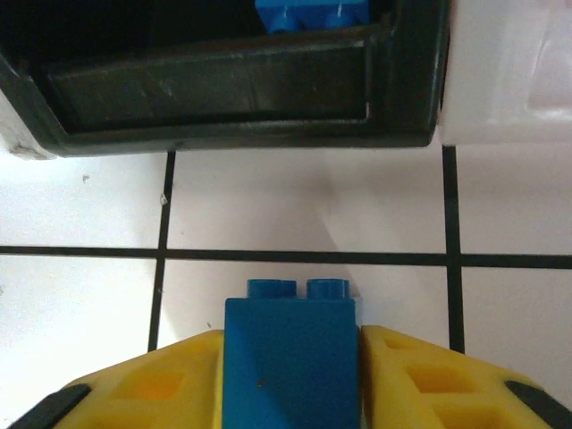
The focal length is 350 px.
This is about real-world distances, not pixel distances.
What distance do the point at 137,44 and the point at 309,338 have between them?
0.131 meters

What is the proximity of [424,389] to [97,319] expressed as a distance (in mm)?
119

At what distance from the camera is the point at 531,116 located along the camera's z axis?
2.88 inches

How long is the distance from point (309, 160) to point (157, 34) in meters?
0.087

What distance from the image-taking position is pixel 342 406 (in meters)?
0.077

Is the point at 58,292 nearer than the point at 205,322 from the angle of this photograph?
No

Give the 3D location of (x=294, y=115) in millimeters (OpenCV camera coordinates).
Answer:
(2, -26, 89)

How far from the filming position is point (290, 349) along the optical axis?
3.16 inches

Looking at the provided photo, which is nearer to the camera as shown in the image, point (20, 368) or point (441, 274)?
point (441, 274)

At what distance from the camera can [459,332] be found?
0.325ft

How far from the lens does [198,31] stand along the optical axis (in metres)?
0.141

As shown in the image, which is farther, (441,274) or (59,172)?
(59,172)

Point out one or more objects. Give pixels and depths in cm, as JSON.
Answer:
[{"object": "single blue brick", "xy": [289, 375], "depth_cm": 7.9}, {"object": "black bin", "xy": [223, 98], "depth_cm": 9.1}]

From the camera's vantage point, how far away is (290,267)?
0.117 metres

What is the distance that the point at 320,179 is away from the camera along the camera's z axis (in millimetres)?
119

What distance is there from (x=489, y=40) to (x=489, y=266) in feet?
0.202

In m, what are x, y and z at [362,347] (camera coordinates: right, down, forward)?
(0.019, 0.032, 0.086)

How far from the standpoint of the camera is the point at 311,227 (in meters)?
0.117
